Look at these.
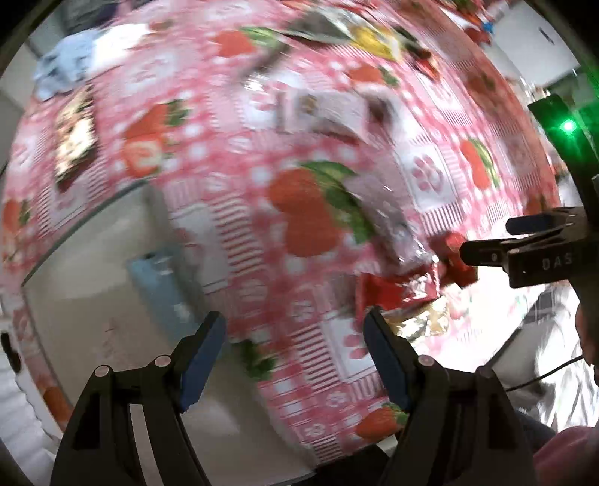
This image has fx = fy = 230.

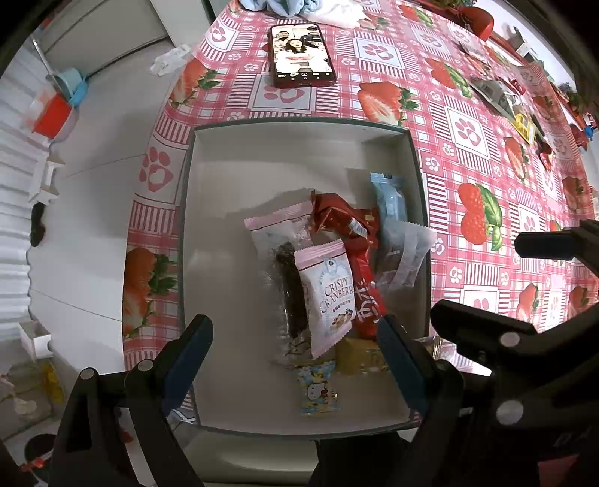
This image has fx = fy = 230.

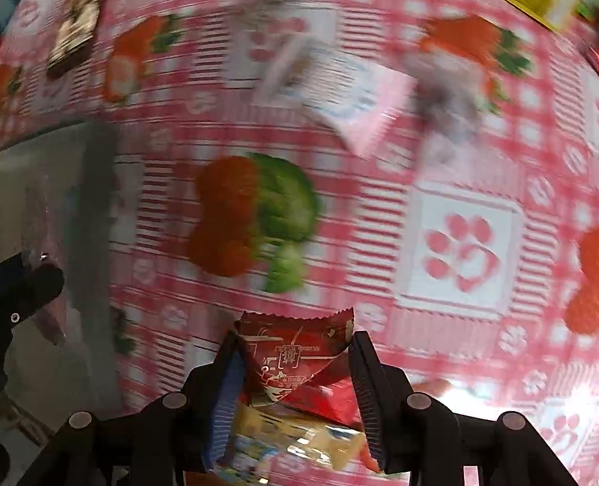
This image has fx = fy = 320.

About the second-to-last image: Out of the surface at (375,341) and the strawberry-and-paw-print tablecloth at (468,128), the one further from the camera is the strawberry-and-paw-print tablecloth at (468,128).
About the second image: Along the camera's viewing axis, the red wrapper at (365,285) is 174 mm out.
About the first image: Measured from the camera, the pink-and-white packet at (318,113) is 175 mm away.
